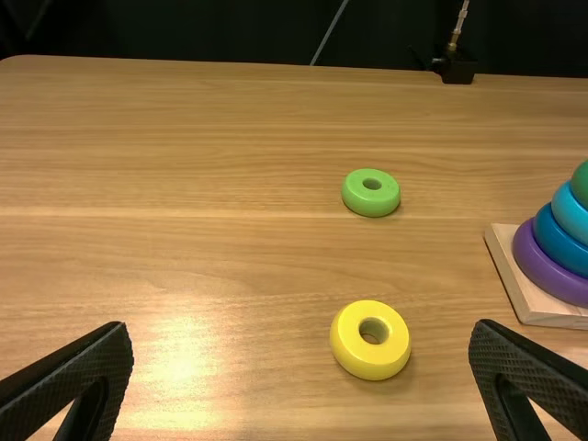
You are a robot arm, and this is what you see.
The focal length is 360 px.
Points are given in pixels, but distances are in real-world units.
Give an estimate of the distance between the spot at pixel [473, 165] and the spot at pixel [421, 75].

Estimated: 24.9 centimetres.

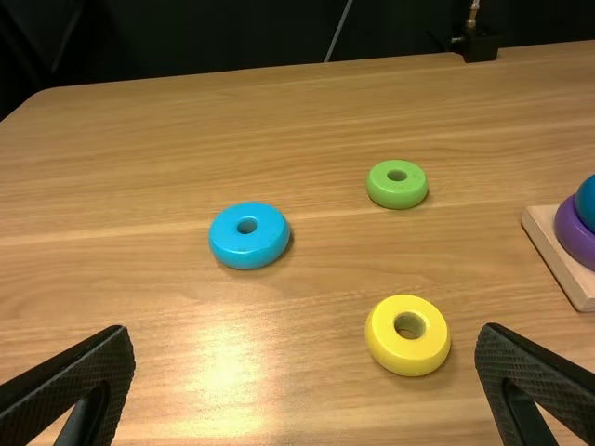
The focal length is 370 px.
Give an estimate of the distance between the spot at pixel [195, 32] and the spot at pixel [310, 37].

Estimated: 18.3 centimetres.

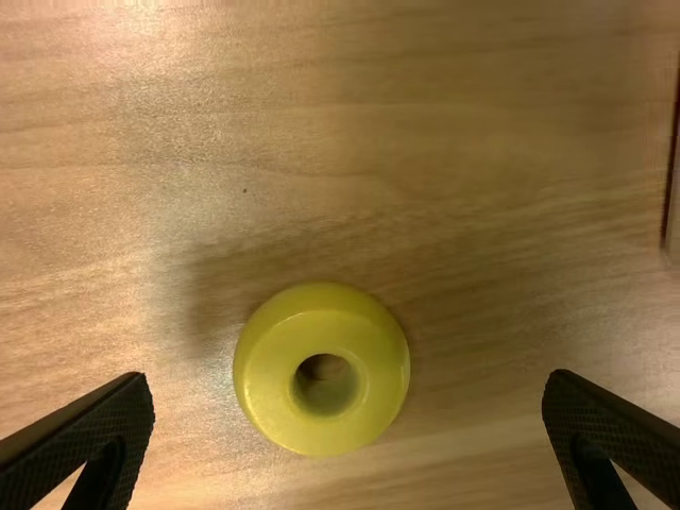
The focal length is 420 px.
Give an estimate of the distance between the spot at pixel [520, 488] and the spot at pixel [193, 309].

Estimated: 12.7 centimetres.

